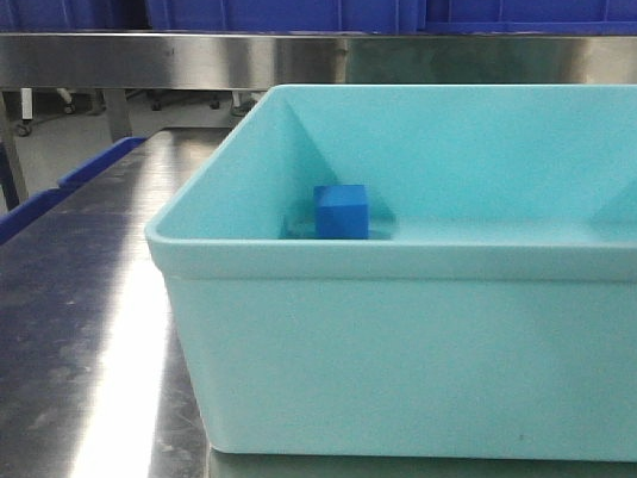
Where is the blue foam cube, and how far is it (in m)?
(342, 211), 0.378 m
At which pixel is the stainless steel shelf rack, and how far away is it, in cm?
(130, 62), 64.6 cm
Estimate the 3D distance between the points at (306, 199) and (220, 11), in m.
0.374
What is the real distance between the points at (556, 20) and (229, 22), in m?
0.425
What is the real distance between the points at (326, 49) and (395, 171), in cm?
25.5
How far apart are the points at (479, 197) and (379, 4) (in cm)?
35.5
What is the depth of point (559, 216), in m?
0.430
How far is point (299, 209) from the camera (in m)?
0.434
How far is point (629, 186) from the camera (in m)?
0.424
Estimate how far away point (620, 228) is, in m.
0.424
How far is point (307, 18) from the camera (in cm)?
69.5
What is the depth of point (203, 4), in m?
0.694
